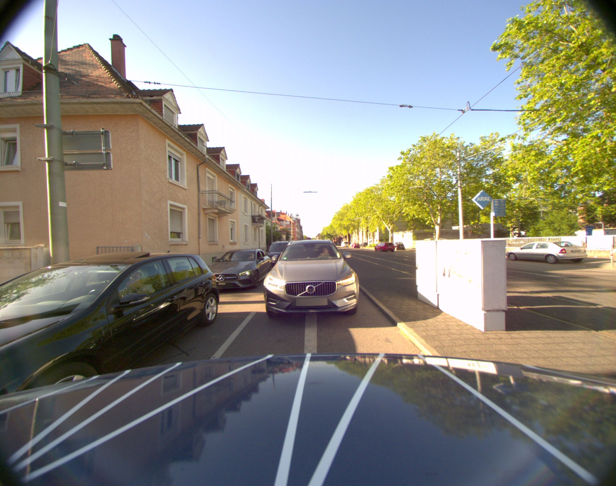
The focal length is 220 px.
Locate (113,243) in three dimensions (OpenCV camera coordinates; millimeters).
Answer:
(-8379, -81, 9252)

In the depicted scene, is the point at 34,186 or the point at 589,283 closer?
the point at 589,283

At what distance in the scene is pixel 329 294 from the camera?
385cm

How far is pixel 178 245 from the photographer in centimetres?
1170

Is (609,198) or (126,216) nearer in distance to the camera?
(126,216)

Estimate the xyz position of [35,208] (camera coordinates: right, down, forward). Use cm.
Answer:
(-1168, -156, 922)

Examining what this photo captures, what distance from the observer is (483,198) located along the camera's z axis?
23.6m

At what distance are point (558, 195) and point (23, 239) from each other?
6566 centimetres

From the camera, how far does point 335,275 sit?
429 centimetres

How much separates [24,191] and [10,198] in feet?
2.11

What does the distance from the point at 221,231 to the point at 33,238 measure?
9.59 m

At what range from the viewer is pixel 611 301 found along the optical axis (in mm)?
5166

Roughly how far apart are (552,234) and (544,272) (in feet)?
56.0

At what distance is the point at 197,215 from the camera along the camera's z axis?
1390 centimetres

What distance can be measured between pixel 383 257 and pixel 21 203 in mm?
22160

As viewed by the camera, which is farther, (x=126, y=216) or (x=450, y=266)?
(x=126, y=216)

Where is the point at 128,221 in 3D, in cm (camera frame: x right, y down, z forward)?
(-772, -104, 922)

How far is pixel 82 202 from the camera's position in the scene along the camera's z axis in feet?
30.2

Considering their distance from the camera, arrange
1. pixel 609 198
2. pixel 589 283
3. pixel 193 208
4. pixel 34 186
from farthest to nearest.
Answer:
pixel 609 198 → pixel 193 208 → pixel 34 186 → pixel 589 283

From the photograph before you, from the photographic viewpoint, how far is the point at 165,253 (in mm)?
10819

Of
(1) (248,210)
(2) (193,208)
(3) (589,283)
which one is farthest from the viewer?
(1) (248,210)

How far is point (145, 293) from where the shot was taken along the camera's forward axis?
3102 millimetres

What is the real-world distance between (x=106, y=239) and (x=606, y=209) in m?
63.3
